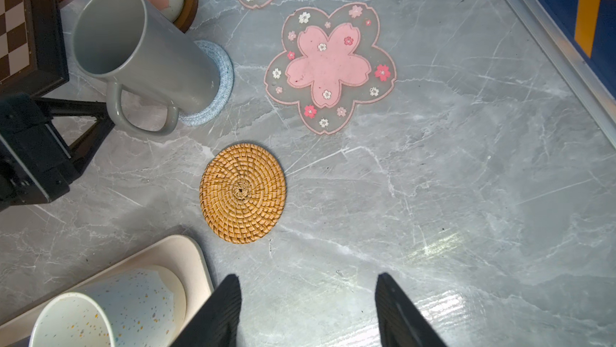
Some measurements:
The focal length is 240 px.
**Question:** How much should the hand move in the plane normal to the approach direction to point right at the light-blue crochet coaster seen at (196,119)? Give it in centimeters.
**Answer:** 13.8 cm to the left, 2.3 cm down

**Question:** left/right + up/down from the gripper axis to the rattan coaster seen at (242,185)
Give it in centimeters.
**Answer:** 7.4 cm to the left, 7.8 cm down

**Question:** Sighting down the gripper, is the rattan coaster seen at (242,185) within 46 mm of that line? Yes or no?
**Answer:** no

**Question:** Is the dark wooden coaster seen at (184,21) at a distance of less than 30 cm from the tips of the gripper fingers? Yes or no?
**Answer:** no

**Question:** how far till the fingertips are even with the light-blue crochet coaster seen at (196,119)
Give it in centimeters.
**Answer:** 23.4 cm

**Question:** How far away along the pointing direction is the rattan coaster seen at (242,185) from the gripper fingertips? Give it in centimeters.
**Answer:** 17.6 cm

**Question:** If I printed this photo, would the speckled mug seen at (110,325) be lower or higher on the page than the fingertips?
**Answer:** lower

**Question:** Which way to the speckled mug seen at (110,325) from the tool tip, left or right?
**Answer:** left

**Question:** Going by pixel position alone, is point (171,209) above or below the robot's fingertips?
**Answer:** above

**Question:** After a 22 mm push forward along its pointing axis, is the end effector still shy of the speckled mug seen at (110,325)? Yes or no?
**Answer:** yes

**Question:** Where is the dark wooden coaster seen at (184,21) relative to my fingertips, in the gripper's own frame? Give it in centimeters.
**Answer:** 16.4 cm to the left, 8.2 cm up, 31.1 cm forward

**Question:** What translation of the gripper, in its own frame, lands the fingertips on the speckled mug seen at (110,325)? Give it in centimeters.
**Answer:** 15.5 cm to the left, 11.7 cm down, 5.3 cm forward

